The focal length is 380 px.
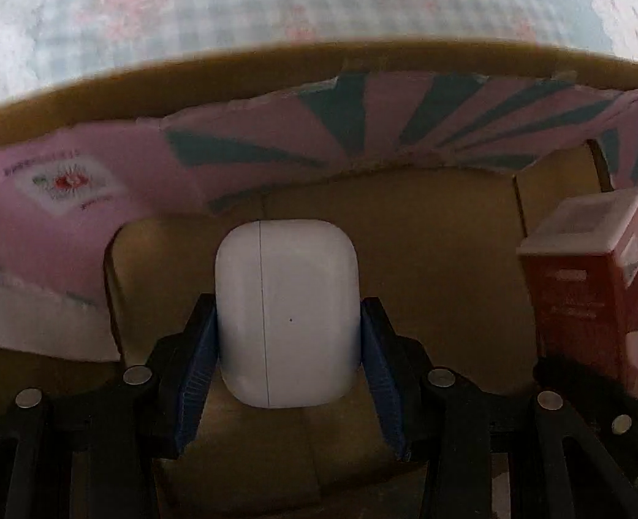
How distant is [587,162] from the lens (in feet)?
0.606

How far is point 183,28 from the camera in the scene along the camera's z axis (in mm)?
144

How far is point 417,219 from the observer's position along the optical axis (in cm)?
16.0

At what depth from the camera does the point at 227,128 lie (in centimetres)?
8.3

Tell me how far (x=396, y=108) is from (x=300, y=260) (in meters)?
0.048

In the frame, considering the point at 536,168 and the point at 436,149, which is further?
the point at 536,168

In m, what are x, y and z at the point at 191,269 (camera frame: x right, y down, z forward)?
(-0.049, 0.005, 0.142)

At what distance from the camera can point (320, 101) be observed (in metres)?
0.082

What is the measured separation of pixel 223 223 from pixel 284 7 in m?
0.109

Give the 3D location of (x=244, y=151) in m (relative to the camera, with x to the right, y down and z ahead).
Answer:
(-0.020, -0.029, 0.099)

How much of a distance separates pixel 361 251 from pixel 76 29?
0.580ft

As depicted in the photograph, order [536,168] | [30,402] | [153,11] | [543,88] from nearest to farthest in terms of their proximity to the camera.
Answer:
[30,402], [543,88], [153,11], [536,168]

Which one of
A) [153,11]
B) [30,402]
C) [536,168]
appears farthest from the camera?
[536,168]

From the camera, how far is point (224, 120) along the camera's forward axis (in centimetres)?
7.9

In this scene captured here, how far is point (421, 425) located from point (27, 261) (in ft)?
0.362

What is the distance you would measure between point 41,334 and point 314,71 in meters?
0.105

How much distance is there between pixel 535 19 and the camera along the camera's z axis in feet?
0.592

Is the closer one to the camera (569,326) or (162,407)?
(162,407)

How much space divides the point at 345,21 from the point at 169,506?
0.804 ft

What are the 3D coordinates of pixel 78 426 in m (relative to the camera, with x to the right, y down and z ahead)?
(-0.048, 0.036, 0.061)

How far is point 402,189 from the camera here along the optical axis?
0.159m

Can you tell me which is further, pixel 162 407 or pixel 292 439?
pixel 292 439

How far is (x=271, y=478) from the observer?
14.9cm
